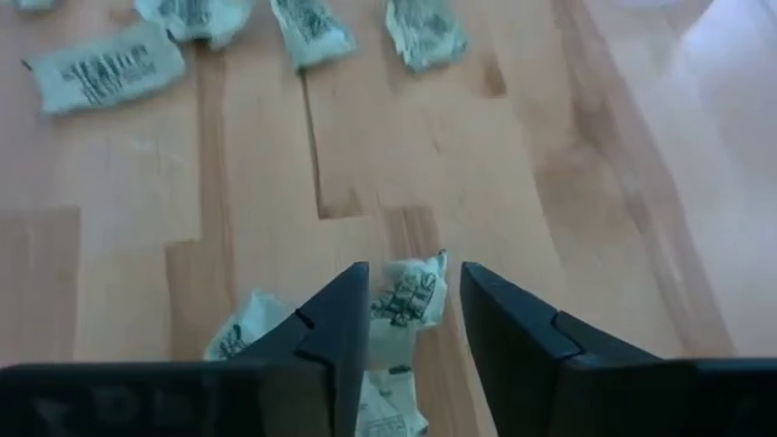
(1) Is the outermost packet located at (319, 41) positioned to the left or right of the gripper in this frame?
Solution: Left
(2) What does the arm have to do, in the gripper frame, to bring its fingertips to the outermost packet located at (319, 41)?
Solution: Left 38 mm / up 67 mm / forward 84 mm
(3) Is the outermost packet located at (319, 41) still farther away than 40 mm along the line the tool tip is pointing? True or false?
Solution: True
